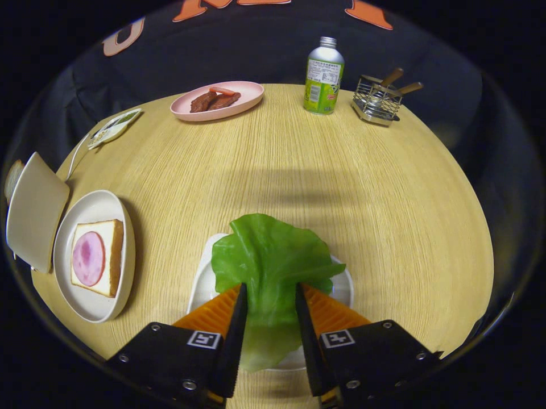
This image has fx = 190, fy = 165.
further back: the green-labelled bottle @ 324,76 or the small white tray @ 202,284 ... the green-labelled bottle
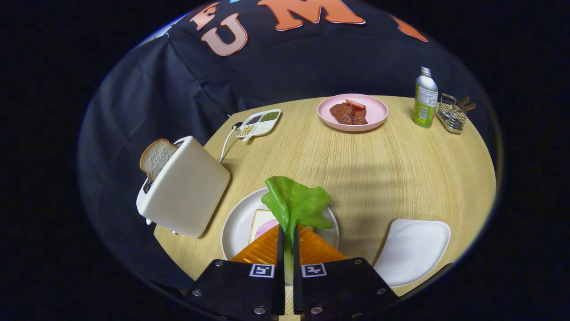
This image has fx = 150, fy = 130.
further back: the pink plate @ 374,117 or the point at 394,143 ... the pink plate @ 374,117
